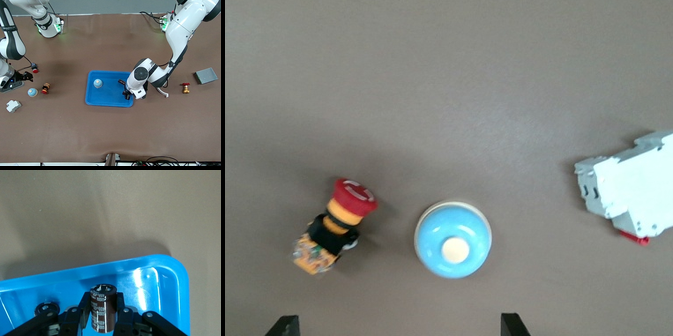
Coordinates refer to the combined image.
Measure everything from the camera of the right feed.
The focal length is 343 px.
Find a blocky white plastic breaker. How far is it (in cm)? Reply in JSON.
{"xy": [643, 185], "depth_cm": 25.1}
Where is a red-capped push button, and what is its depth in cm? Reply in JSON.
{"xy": [334, 226], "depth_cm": 26.9}
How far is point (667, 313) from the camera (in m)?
0.299
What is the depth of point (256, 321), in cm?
31.0
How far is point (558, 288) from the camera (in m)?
0.299
